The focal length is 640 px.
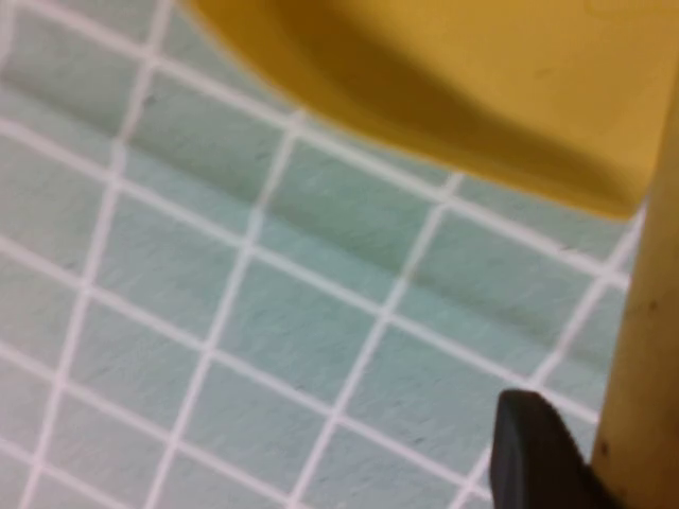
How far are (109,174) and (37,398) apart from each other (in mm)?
98

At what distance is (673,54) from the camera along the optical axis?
0.153 meters

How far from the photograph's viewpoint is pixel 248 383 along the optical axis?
218 millimetres

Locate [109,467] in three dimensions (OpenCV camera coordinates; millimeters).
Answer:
(-87, 76, 248)

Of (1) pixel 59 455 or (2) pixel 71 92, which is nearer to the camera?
(2) pixel 71 92

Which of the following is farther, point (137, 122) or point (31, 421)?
point (31, 421)

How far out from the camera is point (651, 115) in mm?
160

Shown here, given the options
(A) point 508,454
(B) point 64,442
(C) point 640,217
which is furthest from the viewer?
(B) point 64,442

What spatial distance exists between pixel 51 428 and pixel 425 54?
0.195 m

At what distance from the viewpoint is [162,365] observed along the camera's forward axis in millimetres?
225

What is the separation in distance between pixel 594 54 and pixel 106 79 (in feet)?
0.449

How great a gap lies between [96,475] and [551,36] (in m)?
0.221

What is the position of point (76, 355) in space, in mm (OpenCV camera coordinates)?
(-94, 31, 234)

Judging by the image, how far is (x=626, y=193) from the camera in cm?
16.7

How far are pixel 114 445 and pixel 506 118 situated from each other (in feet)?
0.599

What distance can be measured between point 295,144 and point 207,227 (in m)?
0.040

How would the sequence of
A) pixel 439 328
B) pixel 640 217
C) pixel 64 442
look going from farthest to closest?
pixel 64 442
pixel 439 328
pixel 640 217

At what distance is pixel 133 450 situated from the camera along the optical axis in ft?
0.794

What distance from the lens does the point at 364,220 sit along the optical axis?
0.615 ft

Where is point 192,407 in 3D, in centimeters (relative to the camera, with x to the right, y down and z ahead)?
(-5.1, 4.9, 22.8)

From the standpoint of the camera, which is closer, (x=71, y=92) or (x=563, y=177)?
(x=563, y=177)

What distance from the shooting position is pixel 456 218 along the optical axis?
0.180 meters

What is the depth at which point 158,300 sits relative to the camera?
0.216 m
